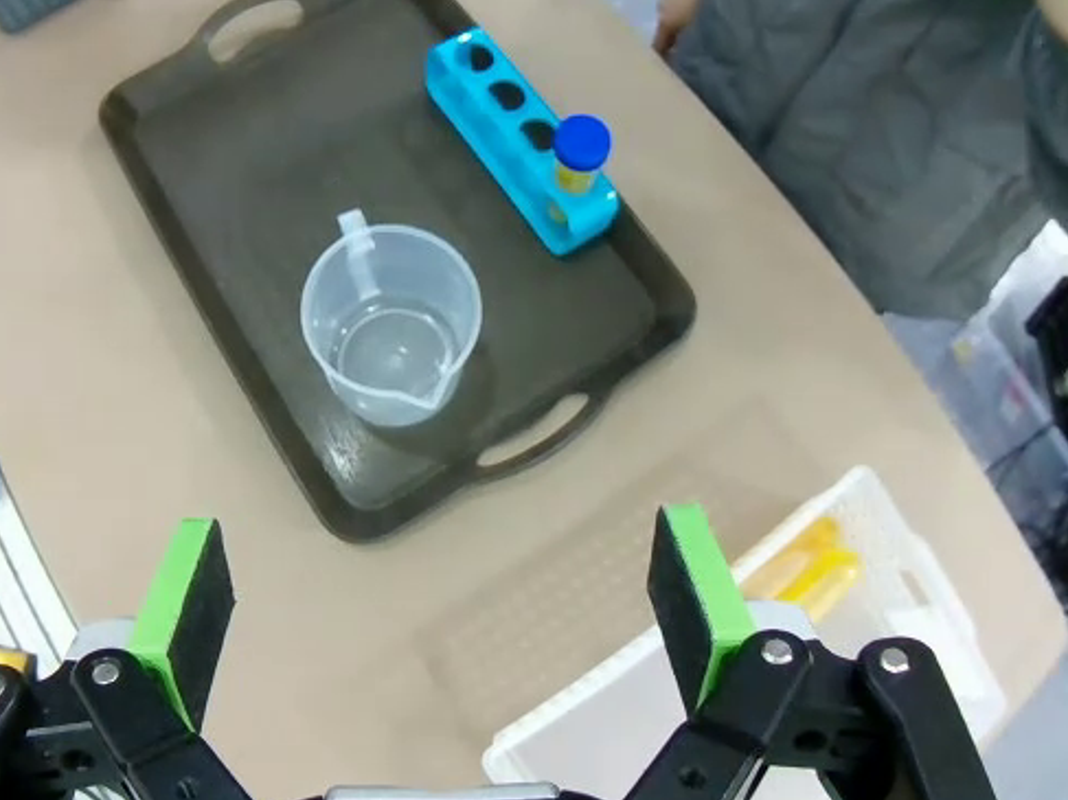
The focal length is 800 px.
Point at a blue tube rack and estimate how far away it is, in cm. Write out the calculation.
Position in the image: (503, 119)
Edges: (445, 41), (595, 236)
Span in the image = √((595 - 445)² + (236 - 41)²) = 246 px
Actual span ≈ 17.3 cm
Distance = focal length × actual span / span in the image = 800 × 17.3 / 246 = 56.3 cm
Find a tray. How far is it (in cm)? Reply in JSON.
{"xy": [248, 141], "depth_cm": 57.9}
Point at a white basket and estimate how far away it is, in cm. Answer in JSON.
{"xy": [591, 739], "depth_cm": 44.6}
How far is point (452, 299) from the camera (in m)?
0.458
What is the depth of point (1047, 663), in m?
0.444
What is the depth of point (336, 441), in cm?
50.5
